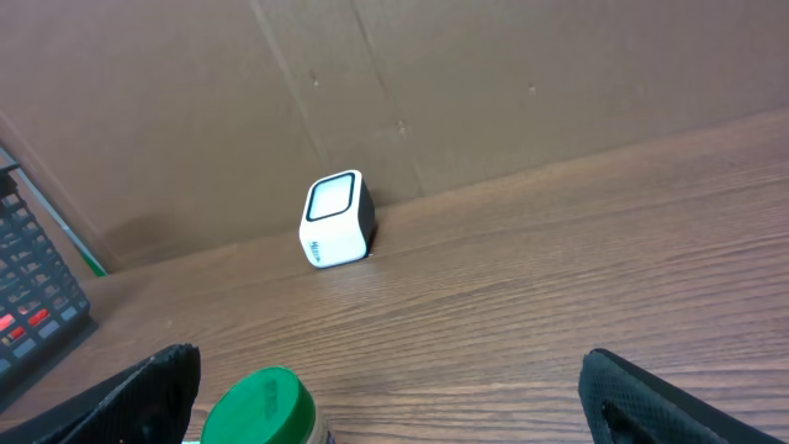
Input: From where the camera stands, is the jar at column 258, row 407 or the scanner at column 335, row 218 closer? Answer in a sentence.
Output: The jar sits closer.
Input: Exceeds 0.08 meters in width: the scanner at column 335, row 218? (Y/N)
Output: Y
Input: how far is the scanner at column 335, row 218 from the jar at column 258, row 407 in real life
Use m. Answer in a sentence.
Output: It's about 0.309 meters.
